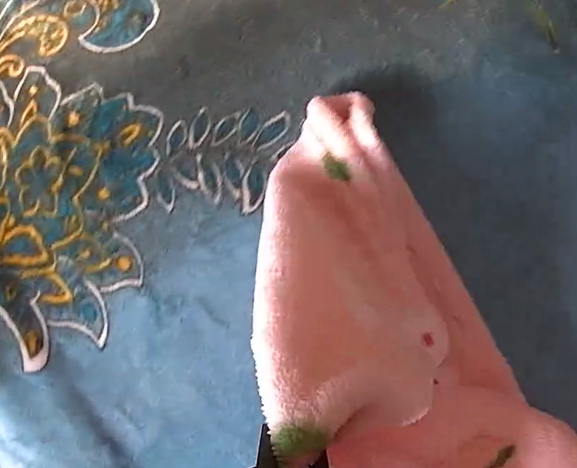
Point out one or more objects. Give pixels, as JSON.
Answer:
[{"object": "blue floral blanket", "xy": [151, 334]}]

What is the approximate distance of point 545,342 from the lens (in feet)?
0.63

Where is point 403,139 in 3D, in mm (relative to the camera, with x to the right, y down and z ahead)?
(55, -47, 202)

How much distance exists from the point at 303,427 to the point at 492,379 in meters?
0.10

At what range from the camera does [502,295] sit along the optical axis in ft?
0.63

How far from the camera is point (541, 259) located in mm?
199

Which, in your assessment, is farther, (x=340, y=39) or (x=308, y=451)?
(x=340, y=39)

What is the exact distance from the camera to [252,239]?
18.8 cm

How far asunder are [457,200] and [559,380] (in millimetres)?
113

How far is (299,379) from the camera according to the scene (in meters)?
0.10

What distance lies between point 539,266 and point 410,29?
144 mm

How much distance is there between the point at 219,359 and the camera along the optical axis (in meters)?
0.17

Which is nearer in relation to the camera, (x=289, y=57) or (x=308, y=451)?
(x=308, y=451)

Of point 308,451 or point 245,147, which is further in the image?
point 245,147

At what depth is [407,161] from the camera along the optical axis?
0.655 ft

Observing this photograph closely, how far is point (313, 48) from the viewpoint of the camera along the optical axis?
208mm

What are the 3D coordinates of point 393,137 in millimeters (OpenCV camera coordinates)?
(50, -47, 201)

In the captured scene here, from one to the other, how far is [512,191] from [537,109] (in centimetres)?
6.0
